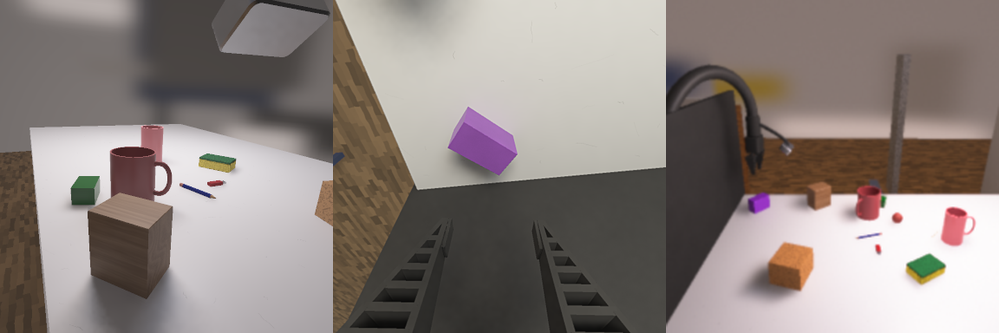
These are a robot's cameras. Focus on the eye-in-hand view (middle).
> If you measured from the camera, would the block at <483, 142> or point <398, 207> be closer?
Options: point <398, 207> | the block at <483, 142>
the block at <483, 142>
> is point <621, 175> nearer to camera compared to point <342, 30>
Options: No | Yes
Yes
> Can you tell how much farther the camera is from point <381, 159> than from point <456, 212>?
Options: 39 centimeters | 76 centimeters | 54 centimeters | 106 centimeters
106 centimeters
> Kindly provide the distance between point <381, 159> and the block at <483, 142>.
Options: 90 centimeters | 140 centimeters
140 centimeters
> depth of point <494, 123>
Options: 46 centimeters | 28 centimeters
28 centimeters
